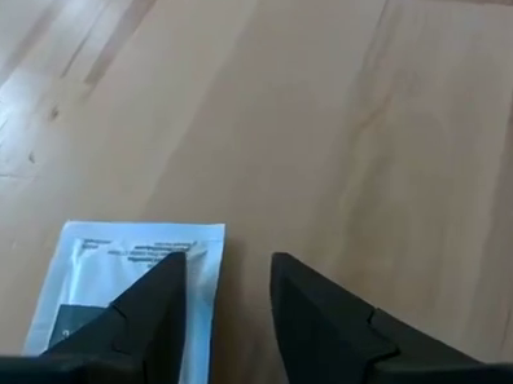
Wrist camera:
the white packet located at (x=106, y=254) lateral displacement = left: 0.03 m
